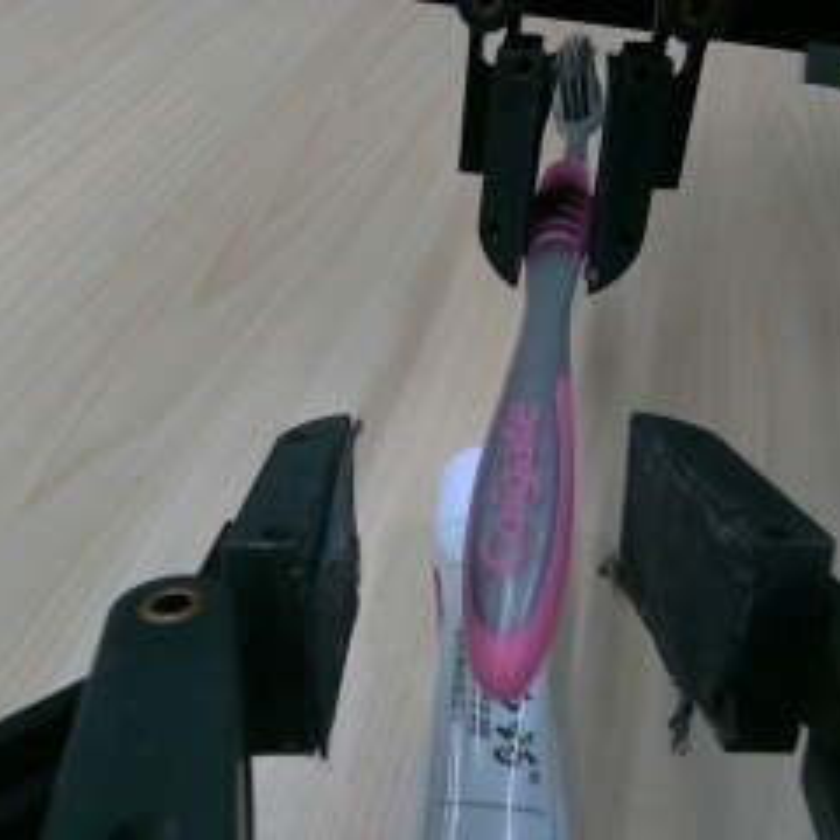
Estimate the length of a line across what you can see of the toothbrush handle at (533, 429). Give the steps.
Physical size: about 1.1 cm
Endpoints: (492, 425), (572, 433)
Size in pixels = sqrt((572 - 492)^2 + (433 - 425)^2) = 80 px
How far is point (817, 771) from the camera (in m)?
0.069
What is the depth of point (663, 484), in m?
0.089
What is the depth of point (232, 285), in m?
0.256
